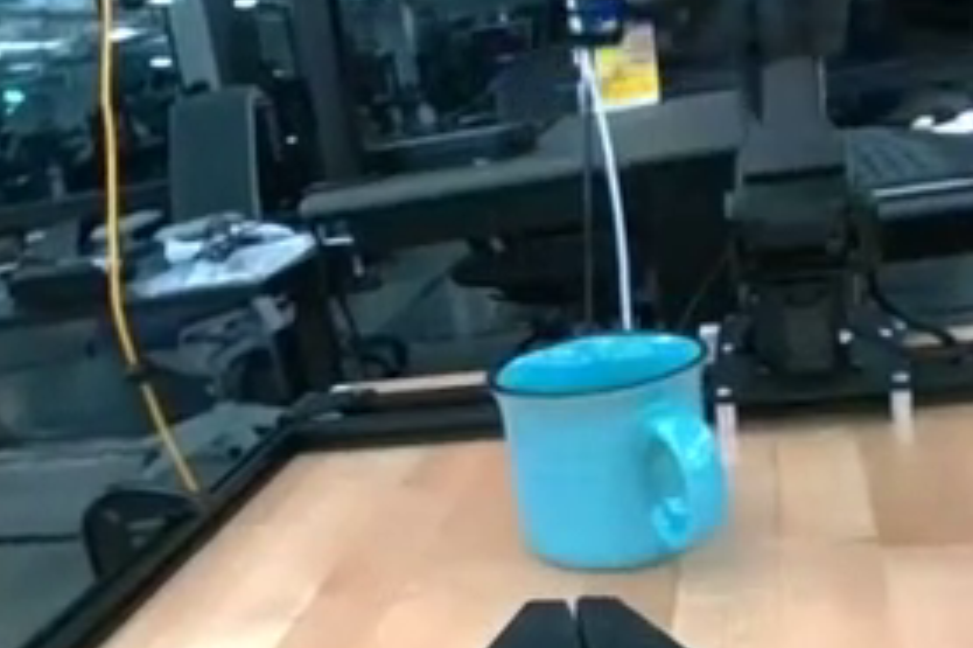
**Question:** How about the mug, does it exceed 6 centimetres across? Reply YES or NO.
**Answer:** YES

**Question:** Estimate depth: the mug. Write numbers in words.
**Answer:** Fifty-three centimetres

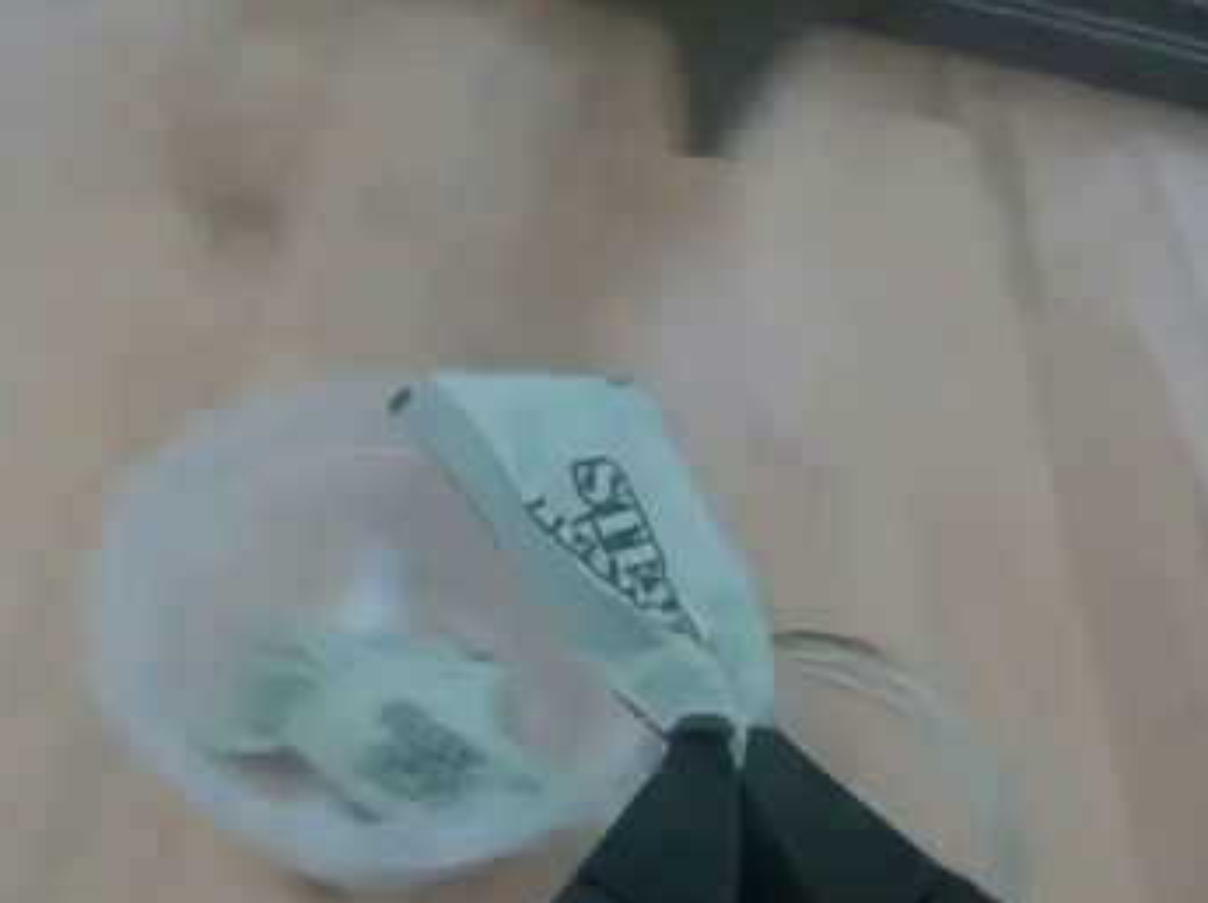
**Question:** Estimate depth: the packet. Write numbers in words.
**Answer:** Eleven centimetres

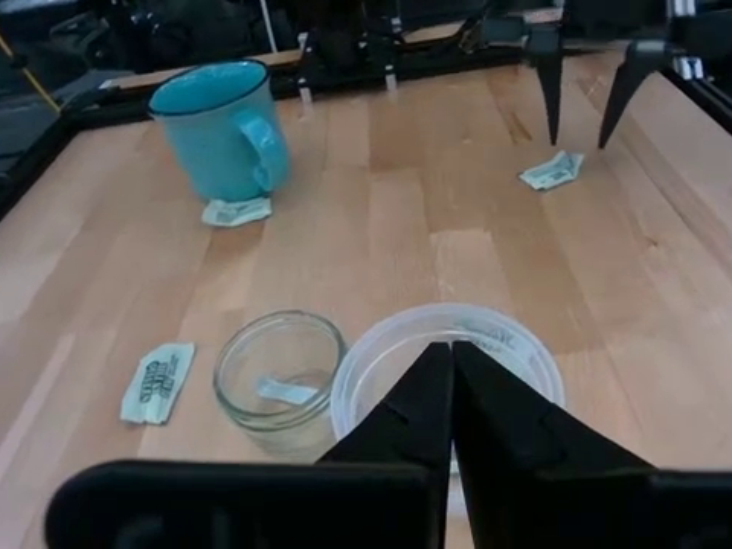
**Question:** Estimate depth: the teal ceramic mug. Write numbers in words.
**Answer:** Forty centimetres

